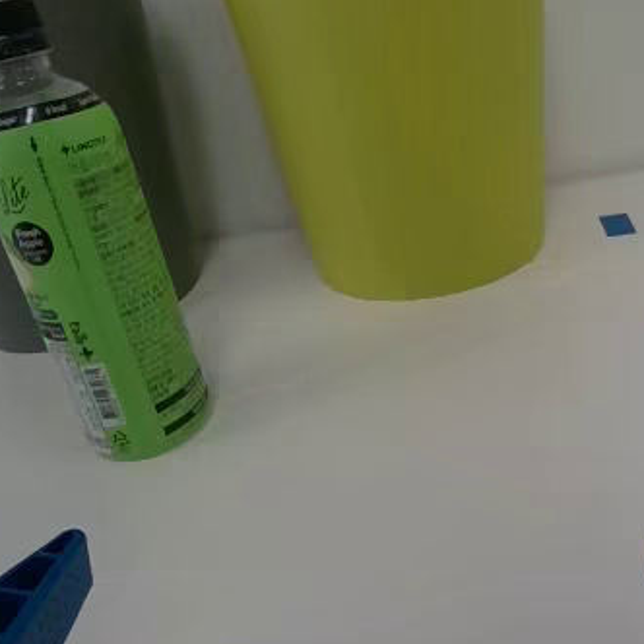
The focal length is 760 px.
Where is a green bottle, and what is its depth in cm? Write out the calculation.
Position in the image: (82, 266)
Opposite edges: (4, 253), (146, 201)
Apparent size = sqrt((146 - 4)**2 + (253 - 201)**2) = 151 px
True size ~ 6.4 cm
Depth = focal length * true size / apparent size = 760 * 6.4 / 151 = 32.2 cm
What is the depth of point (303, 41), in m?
0.404
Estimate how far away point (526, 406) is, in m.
0.351
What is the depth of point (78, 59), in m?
0.439
